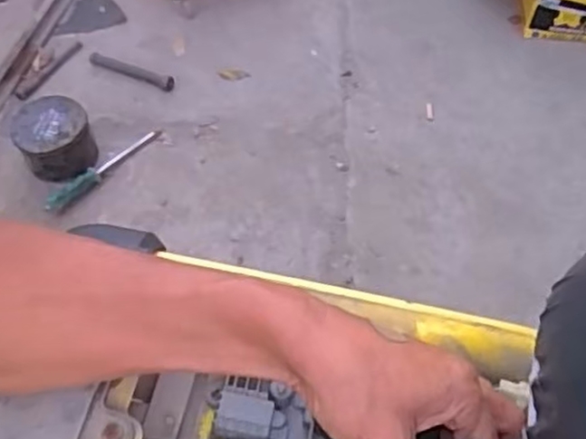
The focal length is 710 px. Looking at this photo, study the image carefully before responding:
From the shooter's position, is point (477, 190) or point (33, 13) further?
point (33, 13)

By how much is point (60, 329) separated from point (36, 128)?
0.863m

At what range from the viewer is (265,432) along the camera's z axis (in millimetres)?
437

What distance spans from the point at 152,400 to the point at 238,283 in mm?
141

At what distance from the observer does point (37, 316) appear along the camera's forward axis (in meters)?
0.378

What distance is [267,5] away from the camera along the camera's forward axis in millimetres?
1439

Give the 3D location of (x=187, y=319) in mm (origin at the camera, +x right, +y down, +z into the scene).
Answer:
(-56, 53, 378)

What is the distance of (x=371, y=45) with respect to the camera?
4.514ft

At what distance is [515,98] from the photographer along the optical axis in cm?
128.0

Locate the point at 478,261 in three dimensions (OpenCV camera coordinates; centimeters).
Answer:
(30.7, 6.9, 116.5)

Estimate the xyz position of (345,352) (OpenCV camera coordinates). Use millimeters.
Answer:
(27, 69, 365)

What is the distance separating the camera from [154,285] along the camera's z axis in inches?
14.90

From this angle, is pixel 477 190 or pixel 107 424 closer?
pixel 107 424

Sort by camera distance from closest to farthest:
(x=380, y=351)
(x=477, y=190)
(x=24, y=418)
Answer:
(x=380, y=351) → (x=24, y=418) → (x=477, y=190)

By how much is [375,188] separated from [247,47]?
0.410m

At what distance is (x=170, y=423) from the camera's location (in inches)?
17.99

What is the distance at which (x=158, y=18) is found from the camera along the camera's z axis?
1400 mm

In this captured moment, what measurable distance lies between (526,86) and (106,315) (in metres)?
1.095

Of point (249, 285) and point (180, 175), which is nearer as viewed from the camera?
point (249, 285)

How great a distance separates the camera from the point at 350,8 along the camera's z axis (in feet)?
4.724

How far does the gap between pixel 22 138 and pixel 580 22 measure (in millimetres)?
1015

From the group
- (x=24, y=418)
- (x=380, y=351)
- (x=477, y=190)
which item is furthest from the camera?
(x=477, y=190)

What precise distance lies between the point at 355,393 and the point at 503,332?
0.147 m
